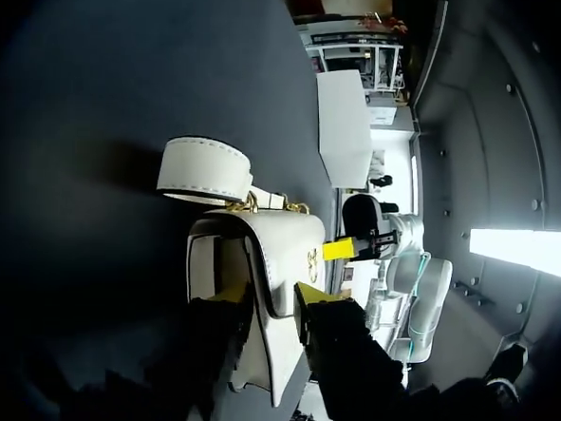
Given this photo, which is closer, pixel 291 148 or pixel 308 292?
pixel 308 292

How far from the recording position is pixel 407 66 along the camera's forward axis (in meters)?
2.918

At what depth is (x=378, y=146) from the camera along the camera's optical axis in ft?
16.239

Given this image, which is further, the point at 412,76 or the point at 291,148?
the point at 412,76

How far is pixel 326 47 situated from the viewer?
83.87 inches

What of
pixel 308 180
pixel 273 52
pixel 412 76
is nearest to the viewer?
pixel 273 52

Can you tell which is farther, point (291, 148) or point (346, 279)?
point (346, 279)

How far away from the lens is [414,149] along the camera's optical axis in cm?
445.7

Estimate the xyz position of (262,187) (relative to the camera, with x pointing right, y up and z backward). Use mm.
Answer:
(-19, 24, -214)

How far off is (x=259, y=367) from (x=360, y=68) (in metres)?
3.994

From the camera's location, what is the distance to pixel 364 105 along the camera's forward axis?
1.685ft

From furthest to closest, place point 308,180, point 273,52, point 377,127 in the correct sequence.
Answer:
point 377,127 → point 308,180 → point 273,52

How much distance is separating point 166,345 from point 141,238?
7.0cm

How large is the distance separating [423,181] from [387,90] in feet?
8.159

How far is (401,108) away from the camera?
13.560ft

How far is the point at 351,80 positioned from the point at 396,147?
5.402 meters

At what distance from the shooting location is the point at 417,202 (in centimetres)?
448.7

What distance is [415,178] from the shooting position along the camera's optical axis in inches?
178.85

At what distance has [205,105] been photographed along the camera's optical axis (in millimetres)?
121

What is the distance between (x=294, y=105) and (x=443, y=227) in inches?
197.82

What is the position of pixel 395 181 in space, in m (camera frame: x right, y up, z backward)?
(3.164, 0.814, -4.854)

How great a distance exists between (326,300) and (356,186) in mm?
757

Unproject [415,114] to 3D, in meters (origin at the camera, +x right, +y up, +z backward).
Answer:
(3.586, 2.530, -3.986)
